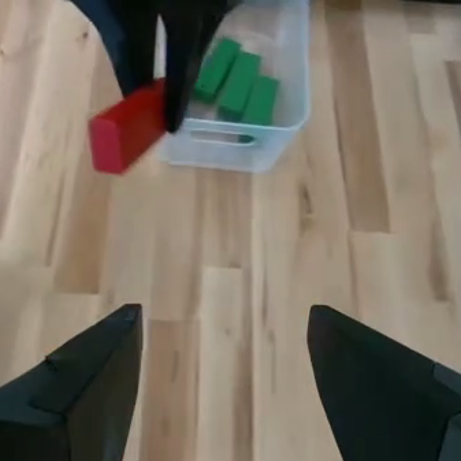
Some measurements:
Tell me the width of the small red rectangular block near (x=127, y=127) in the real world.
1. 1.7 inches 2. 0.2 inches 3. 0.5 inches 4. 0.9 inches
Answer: 4.
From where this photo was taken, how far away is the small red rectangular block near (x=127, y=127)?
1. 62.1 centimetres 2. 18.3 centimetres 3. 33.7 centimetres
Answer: 2.
